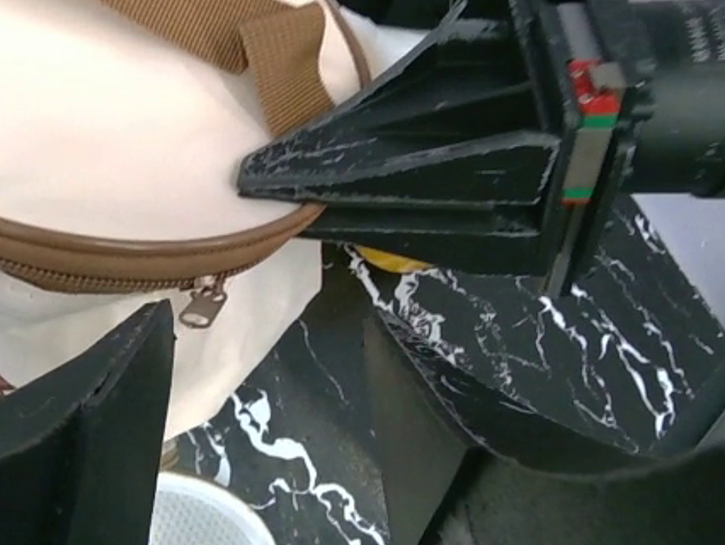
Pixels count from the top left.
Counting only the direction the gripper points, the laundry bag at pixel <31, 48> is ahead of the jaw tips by 68 mm.
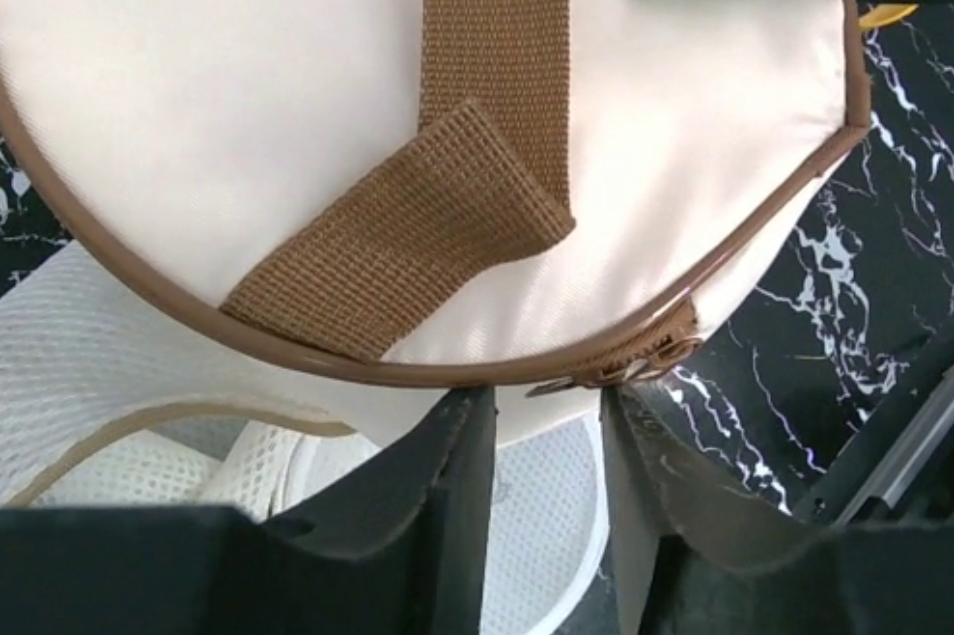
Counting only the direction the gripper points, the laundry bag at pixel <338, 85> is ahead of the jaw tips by 34 mm.
